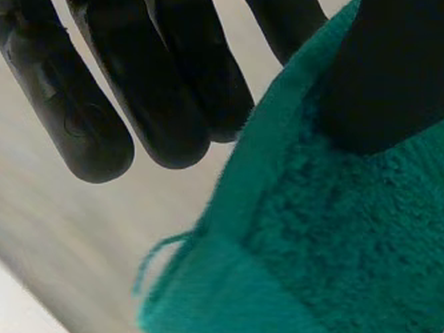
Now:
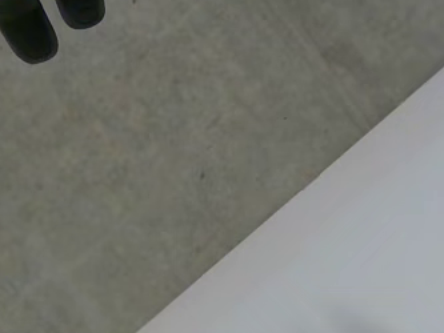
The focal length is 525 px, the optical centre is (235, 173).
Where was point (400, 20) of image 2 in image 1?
out of view
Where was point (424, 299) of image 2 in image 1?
out of view
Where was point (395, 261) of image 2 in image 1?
out of view
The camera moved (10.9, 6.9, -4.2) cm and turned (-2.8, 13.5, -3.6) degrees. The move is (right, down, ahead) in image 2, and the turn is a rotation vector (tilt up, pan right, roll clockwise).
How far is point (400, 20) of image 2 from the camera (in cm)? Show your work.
In image 1: out of view, so can't triangulate
Depth by eye ≈ 69.0 cm
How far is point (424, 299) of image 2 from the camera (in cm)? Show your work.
In image 1: out of view, so can't triangulate
Depth by eye ≈ 36.6 cm
